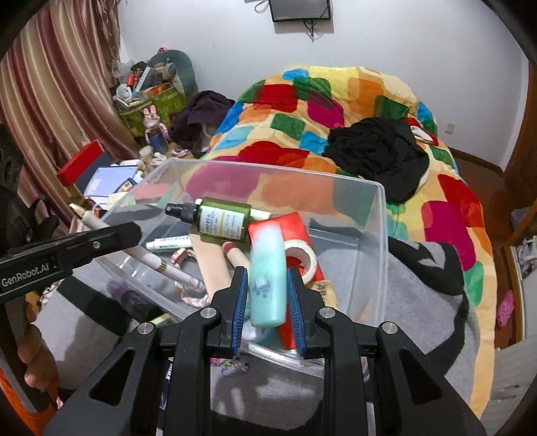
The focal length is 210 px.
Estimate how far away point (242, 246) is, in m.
0.208
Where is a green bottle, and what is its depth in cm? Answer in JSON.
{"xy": [224, 220], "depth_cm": 19.4}
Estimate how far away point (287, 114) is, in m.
0.601
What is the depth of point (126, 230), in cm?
12.5
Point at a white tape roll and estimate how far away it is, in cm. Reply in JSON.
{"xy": [297, 249], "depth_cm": 16.1}
